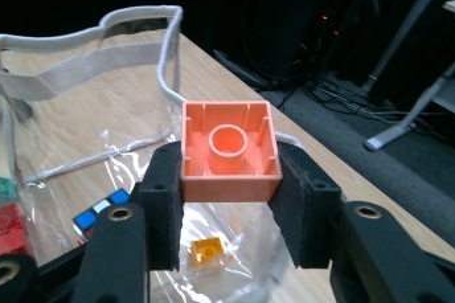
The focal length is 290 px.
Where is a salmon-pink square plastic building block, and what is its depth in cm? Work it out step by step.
Position in the image: (229, 167)
Edge pixels: (231, 102), (231, 201)
Apparent size = 201 - 102 = 99 px
Physical size: about 3.4 cm
Depth = focal length * physical size / apparent size = 290 * 3.4 / 99 = 10.0 cm
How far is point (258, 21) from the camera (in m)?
1.67
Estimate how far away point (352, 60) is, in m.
2.11
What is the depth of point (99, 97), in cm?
46.9
